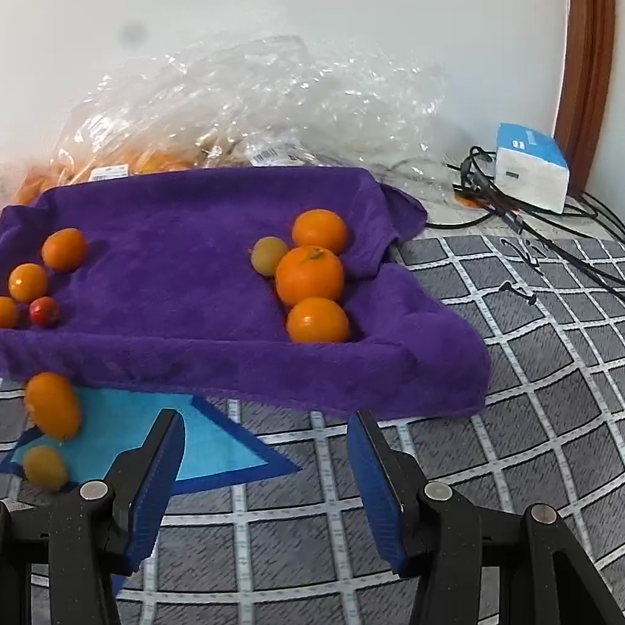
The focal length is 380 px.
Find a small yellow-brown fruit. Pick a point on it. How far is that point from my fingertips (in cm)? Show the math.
Where the fingertips would meet: at (268, 426), depth: about 12.9 cm
Small yellow-brown fruit: at (270, 250), depth: about 24.6 cm
Forward = object depth - fingertip depth = 24.6 - 12.9 = 11.7 cm
Right of the fingertips: about 0.2 cm
Down from the fingertips: about -8.5 cm
Straight-line distance = sqrt(forward^2 + right^2 + down^2) = sqrt(11.7^2 + 0.2^2 + (-8.5)^2) = 14.5 cm
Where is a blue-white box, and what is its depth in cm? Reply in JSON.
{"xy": [530, 165], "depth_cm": 29.7}
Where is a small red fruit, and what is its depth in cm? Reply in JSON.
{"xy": [43, 313], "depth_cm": 23.1}
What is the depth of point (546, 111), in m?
0.378
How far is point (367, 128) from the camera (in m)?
0.360
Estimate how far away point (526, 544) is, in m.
0.054
